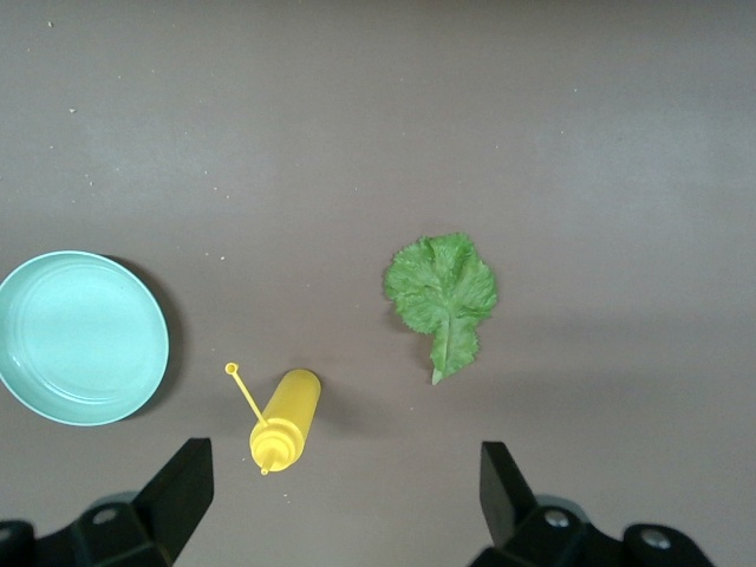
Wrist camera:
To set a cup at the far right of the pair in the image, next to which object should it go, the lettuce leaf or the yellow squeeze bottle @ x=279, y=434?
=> the lettuce leaf
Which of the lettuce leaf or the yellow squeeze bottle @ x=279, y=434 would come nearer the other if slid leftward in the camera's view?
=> the lettuce leaf
